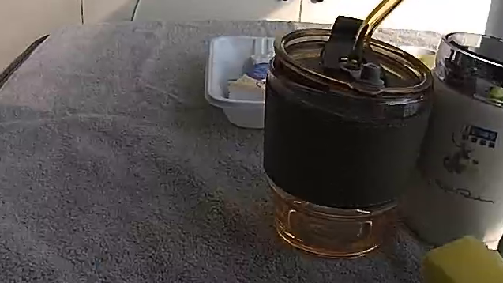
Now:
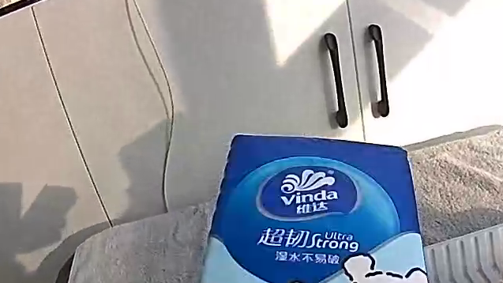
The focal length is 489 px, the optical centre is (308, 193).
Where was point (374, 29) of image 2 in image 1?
out of view
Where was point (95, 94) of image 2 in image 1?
out of view
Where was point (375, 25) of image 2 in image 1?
out of view
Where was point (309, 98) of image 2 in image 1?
out of view
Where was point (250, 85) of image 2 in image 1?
out of view
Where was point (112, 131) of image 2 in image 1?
out of view
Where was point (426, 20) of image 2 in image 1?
out of view
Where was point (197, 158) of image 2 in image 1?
out of view
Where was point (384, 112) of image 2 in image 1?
out of view
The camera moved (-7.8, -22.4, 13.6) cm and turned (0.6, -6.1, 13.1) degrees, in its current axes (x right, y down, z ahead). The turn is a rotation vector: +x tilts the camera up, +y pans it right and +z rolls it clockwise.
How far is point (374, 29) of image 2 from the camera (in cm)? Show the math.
Same point in image 1: out of view, so can't triangulate
Depth by eye ~ 60.9 cm
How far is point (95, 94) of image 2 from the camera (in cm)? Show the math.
Same point in image 1: out of view, so can't triangulate
Depth by eye ~ 56.6 cm
